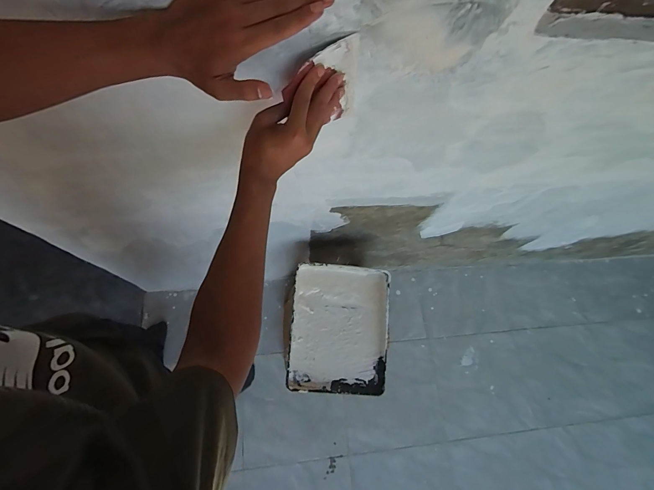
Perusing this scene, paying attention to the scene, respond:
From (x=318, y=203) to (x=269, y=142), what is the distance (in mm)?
397

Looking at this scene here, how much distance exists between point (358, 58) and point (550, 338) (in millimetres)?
1493

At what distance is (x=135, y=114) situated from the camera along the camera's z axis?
45.3cm

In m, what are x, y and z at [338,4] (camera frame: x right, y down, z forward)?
(0.012, -0.250, 0.337)

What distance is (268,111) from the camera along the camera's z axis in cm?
39.8

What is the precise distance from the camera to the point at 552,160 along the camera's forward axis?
66.4 cm

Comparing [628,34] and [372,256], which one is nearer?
[628,34]

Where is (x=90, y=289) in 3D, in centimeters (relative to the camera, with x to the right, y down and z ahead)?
(-99.0, 18.5, 136.2)

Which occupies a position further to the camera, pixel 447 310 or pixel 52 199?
pixel 447 310

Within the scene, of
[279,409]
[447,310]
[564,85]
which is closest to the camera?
[564,85]

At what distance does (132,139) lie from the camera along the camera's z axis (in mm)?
506

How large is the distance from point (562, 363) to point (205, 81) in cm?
164.3

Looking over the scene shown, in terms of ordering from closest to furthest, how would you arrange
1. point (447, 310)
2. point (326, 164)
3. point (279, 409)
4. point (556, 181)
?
point (326, 164), point (556, 181), point (279, 409), point (447, 310)

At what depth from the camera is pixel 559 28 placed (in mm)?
393

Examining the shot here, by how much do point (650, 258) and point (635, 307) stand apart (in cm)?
27.9

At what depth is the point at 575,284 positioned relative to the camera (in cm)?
150.5

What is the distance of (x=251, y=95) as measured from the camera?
12.73 inches

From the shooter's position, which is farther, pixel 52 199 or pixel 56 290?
pixel 56 290

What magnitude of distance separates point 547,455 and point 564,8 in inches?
59.14

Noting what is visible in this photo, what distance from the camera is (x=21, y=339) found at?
272mm

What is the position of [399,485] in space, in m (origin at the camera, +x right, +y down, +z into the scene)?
(0.259, 0.864, 1.166)

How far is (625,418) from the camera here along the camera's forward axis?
1285mm

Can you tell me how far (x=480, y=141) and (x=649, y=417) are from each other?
58.39 inches
